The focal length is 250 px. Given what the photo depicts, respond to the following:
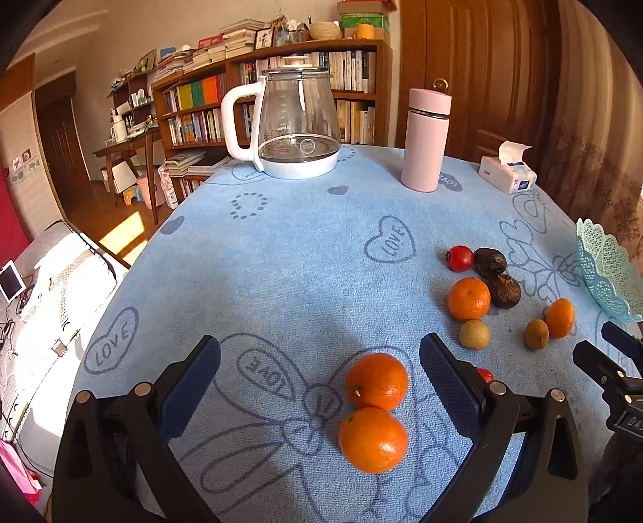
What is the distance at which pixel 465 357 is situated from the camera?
16.6cm

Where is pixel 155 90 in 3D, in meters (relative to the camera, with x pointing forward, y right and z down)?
(1.186, -1.222, -1.301)

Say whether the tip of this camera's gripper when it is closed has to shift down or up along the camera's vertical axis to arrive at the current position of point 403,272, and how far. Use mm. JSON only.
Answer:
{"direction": "up", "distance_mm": 28}

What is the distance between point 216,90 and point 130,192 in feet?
5.877

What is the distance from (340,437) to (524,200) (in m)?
0.527

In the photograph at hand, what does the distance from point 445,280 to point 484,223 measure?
153 millimetres

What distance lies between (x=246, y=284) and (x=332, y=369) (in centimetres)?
11.1

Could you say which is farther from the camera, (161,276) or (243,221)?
(243,221)

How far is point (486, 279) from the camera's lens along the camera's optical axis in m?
0.223

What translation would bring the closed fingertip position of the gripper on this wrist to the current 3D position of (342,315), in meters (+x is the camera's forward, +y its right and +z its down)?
(0.071, 0.019, 0.006)

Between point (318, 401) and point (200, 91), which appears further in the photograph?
point (200, 91)

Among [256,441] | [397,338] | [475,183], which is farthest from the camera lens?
[475,183]

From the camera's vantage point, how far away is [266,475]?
0.352 ft

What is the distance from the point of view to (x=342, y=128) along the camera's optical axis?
3.506 ft

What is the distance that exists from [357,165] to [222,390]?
41.5cm

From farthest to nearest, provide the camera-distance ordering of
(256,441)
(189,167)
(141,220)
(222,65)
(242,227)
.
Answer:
(141,220) → (189,167) → (222,65) → (242,227) → (256,441)

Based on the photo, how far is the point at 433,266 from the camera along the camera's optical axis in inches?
9.51

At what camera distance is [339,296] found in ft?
0.708

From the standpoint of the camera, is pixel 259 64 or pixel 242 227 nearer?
pixel 242 227

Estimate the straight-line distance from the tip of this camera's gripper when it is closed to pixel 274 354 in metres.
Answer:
0.064

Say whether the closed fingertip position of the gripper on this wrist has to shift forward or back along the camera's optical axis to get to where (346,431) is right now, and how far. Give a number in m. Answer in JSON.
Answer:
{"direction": "back", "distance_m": 0.020}

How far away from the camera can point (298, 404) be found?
0.478 feet

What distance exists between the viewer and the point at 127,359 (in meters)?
0.151

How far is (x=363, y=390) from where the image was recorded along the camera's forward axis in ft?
0.425

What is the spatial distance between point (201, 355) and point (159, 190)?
236.4 cm

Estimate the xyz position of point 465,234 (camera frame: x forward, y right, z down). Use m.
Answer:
(0.281, 0.191, -0.040)

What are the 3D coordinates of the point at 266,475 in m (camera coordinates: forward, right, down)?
(0.107, -0.032, 0.127)
